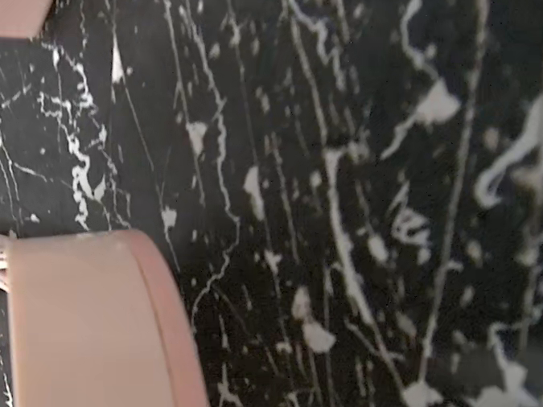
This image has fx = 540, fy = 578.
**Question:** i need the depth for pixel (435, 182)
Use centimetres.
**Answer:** about 10.8 cm

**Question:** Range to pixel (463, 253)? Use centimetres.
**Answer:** about 10.7 cm

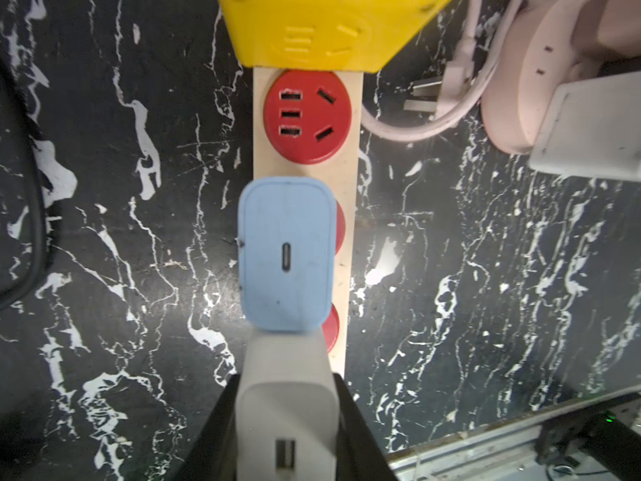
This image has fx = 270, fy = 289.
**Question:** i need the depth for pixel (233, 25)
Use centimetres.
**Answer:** about 7.0 cm

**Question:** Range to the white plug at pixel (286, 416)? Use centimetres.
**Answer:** about 6.6 cm

